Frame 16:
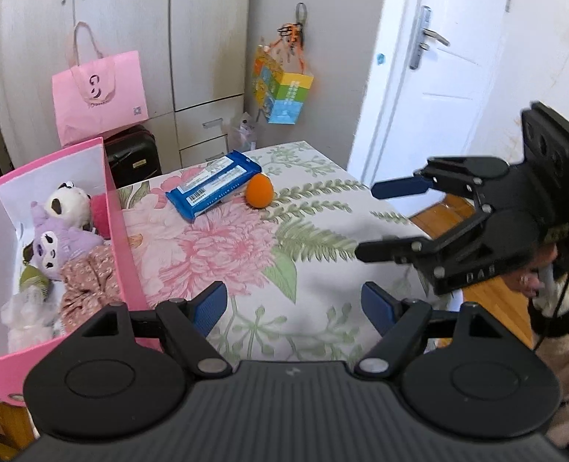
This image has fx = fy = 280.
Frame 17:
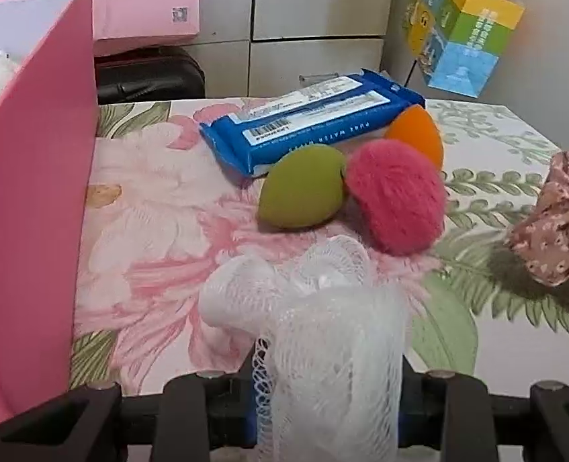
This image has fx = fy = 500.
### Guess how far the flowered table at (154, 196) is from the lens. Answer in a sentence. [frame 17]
Looking through the camera, the flowered table at (154, 196) is about 27.9cm away.

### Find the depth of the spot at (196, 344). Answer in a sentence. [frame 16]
The distance between the lens and the spot at (196, 344) is 7.2cm.

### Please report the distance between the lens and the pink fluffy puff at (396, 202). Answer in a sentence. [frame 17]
Relative to the camera, the pink fluffy puff at (396, 202) sits at a depth of 23.8cm.

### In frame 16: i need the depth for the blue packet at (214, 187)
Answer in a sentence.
Relative to the camera, the blue packet at (214, 187) sits at a depth of 36.2cm.

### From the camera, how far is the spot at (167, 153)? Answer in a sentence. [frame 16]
Relative to the camera, the spot at (167, 153) sits at a depth of 108.9cm.

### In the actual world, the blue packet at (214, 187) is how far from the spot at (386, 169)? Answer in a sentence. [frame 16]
distance from the blue packet at (214, 187) to the spot at (386, 169) is roughly 78.1cm

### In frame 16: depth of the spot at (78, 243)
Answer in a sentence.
The z-distance from the camera to the spot at (78, 243) is 25.1cm.

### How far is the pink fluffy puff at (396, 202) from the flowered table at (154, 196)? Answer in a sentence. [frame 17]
The direct distance between the pink fluffy puff at (396, 202) and the flowered table at (154, 196) works out to 13.4cm.

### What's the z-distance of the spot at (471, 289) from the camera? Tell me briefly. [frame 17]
The spot at (471, 289) lies at roughly 23.6cm from the camera.

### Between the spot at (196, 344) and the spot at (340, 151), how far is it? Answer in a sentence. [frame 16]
The distance of the spot at (340, 151) from the spot at (196, 344) is about 85.0cm.

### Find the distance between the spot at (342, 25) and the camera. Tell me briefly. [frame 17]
The spot at (342, 25) appears at a camera distance of 109.7cm.

